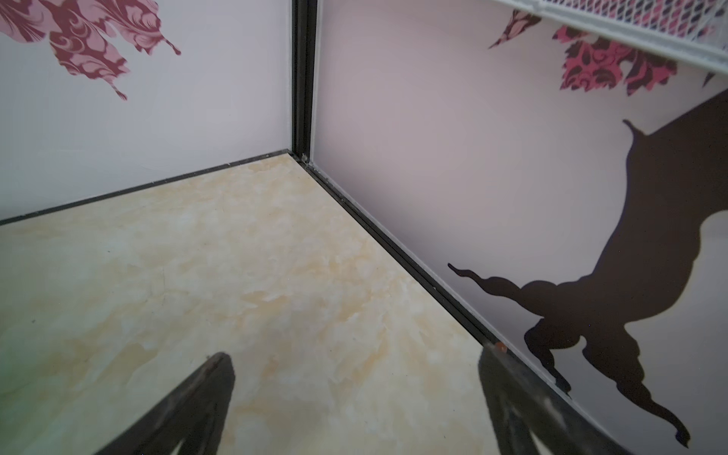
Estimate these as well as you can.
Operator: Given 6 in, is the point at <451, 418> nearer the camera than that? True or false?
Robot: False
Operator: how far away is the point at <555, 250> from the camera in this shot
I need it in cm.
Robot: I'd estimate 27.0 cm.
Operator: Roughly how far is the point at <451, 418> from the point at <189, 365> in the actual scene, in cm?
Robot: About 24.4 cm.
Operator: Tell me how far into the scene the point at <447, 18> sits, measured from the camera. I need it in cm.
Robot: About 28.5 cm.
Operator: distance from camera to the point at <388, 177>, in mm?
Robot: Looks like 425 mm.
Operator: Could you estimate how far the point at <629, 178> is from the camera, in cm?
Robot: The depth is 21.4 cm.
